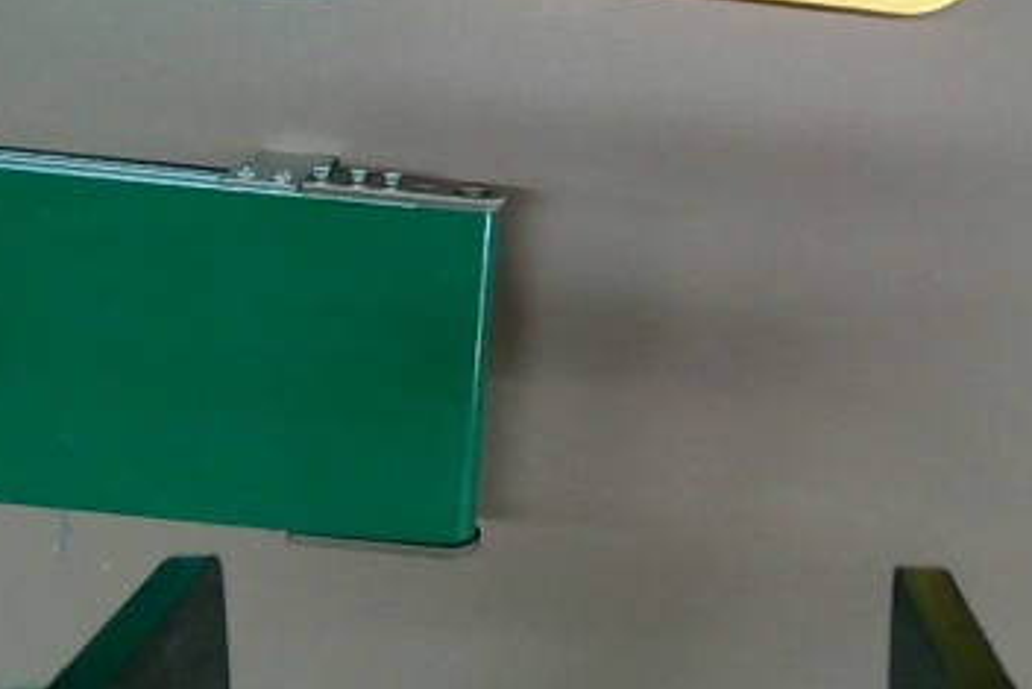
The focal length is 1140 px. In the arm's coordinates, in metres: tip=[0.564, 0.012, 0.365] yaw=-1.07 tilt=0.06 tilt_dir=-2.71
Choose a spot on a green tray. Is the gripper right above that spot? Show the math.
Green tray: pixel (247, 344)
Where the gripper would land: (615, 172)
Gap right in the picture: about -0.153 m
Gap up in the picture: about -0.060 m
Picture right, in the arm's axes = (cos(yaw), sin(yaw)) = (cos(-1.07), sin(-1.07)) = (0.480, -0.877)
Picture up, in the arm's axes = (-sin(yaw), cos(yaw)) = (0.877, 0.480)
Move = gap right * picture right + gap up * picture up = -0.153 * (0.480, -0.877) + (-0.060) * (0.877, 0.480) = (-0.126, 0.105) m
Goal = tip + move = (0.564, 0.012) + (-0.126, 0.105) = (0.438, 0.117) m
Length of the move = sqrt((-0.126)^2 + 0.105^2) = 0.164 m
Lined up (within 0.02 m)? 0.164 >= 0.02, so no
